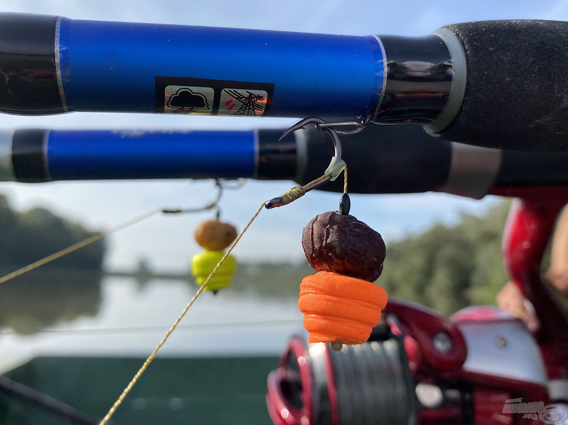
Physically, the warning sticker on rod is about 2.4 cm in length.
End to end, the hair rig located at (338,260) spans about 4.6 cm.
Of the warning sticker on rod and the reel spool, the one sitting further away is the reel spool.
